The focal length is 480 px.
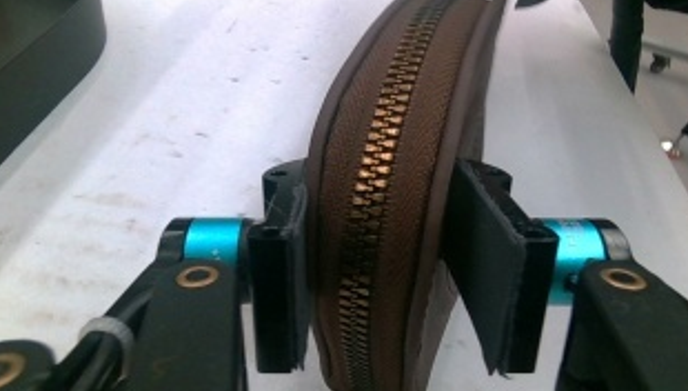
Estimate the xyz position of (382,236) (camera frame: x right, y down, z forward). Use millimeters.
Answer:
(7, 7, 88)

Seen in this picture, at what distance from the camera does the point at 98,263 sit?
14.5cm

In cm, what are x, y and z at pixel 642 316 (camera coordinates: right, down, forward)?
(3.9, 1.6, 6.4)

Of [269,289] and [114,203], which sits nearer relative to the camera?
[269,289]

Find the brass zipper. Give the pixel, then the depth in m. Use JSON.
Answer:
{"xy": [373, 196], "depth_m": 0.088}

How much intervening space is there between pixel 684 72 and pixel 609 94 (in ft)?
7.578

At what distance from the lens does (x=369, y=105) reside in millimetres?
93

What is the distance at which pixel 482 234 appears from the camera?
8.4 centimetres

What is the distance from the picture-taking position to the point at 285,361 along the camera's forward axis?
0.268 ft

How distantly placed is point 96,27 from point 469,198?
19.1 cm

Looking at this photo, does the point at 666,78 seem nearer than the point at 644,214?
No

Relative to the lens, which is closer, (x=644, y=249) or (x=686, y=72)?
(x=644, y=249)

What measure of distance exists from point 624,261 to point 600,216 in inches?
5.63

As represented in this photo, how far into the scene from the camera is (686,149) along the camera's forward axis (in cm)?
166.5

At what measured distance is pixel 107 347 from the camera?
64 mm

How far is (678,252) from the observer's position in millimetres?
200

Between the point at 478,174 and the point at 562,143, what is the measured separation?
0.170 m

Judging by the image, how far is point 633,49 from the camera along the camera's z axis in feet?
1.065
